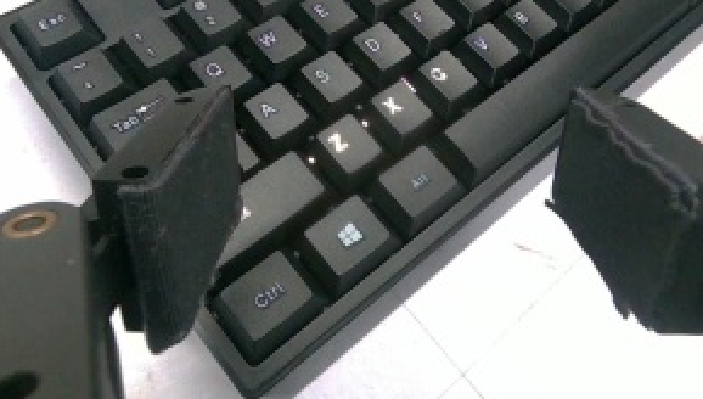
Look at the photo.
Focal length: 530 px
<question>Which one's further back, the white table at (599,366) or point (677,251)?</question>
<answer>My answer is the white table at (599,366).</answer>
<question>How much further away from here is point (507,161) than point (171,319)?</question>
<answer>Around 69 mm, I think.</answer>
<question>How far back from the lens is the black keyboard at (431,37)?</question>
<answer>Looks like 155 mm.</answer>
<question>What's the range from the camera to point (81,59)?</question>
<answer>The depth is 141 mm.</answer>
